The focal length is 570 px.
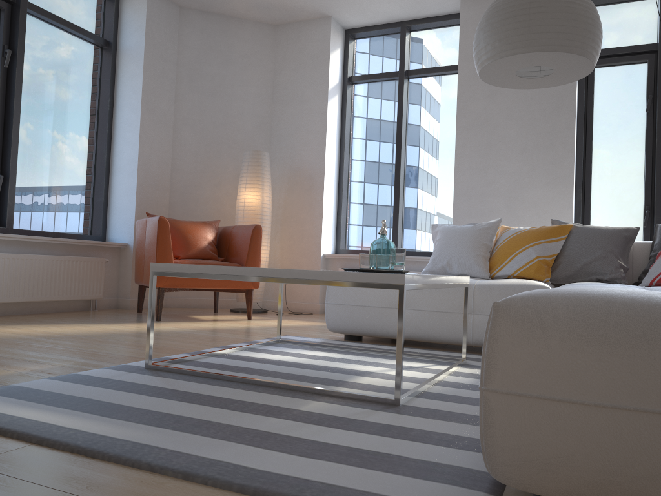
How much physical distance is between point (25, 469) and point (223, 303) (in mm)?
4603

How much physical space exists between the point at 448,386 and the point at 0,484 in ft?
5.18

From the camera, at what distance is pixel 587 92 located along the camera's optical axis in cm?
516

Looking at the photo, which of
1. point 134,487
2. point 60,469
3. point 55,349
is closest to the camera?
point 134,487

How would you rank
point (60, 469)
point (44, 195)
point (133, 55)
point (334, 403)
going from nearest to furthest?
point (60, 469), point (334, 403), point (44, 195), point (133, 55)

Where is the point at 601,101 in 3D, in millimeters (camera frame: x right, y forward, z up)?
(2431, 5128, 1310)

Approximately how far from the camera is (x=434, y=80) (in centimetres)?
578

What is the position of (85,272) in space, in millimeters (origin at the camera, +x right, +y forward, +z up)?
(-2050, 4791, -203)

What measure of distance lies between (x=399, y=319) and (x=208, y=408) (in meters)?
0.67

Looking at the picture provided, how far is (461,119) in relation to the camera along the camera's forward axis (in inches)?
204

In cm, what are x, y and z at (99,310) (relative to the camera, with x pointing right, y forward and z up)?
(-202, 501, -55)

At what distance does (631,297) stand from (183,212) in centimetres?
506

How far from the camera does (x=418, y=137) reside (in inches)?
229

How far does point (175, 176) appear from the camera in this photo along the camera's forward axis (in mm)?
5672

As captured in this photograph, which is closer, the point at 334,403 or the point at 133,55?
the point at 334,403

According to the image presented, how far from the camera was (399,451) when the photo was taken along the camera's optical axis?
141 centimetres

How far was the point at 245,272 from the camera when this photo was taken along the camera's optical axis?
85.1 inches

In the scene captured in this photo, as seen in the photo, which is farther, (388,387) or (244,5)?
(244,5)

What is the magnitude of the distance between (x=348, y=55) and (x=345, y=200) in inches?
60.5

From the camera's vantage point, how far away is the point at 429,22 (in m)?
5.70

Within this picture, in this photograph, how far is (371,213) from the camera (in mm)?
5997

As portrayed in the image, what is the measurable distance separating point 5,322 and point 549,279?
3.59 meters

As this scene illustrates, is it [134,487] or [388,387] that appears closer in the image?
[134,487]
